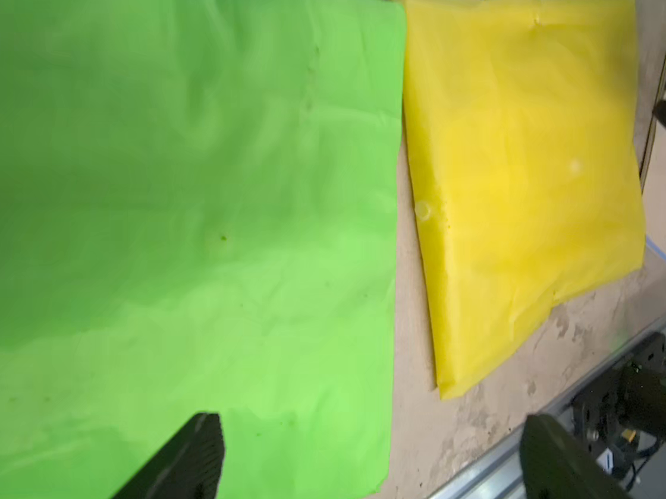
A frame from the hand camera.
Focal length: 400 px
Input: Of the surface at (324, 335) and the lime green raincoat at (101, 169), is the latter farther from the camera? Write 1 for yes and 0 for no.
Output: 0
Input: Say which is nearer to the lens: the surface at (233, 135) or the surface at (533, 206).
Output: the surface at (233, 135)
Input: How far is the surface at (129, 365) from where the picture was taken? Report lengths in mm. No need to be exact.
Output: around 167 mm
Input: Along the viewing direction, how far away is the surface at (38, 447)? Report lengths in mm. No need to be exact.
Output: around 158 mm
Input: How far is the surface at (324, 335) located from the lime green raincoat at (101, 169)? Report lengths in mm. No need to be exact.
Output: around 120 mm
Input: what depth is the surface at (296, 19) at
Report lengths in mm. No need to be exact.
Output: around 185 mm
